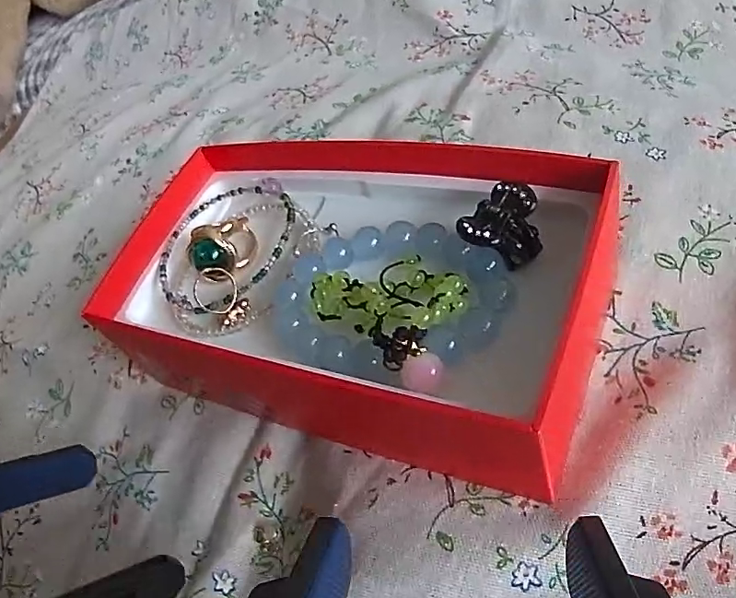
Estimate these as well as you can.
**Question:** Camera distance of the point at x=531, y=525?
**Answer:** Roughly 15 centimeters from the viewpoint.

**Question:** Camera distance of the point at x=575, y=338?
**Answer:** Roughly 14 centimeters from the viewpoint.

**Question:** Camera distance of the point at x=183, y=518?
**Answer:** Roughly 20 centimeters from the viewpoint.

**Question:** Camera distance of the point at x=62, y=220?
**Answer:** Roughly 35 centimeters from the viewpoint.

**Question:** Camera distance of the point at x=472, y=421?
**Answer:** Roughly 13 centimeters from the viewpoint.

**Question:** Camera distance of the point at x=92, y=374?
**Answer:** Roughly 25 centimeters from the viewpoint.

